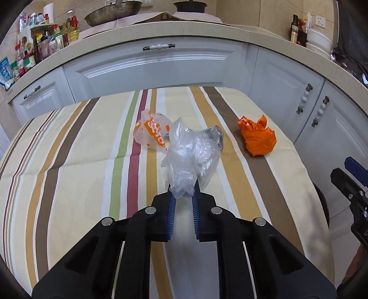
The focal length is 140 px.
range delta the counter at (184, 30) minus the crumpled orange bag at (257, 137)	9 inches
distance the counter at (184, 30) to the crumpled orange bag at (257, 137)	19 inches
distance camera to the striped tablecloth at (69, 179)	5 inches
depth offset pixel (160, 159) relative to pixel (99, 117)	-3 inches
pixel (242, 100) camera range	11 inches
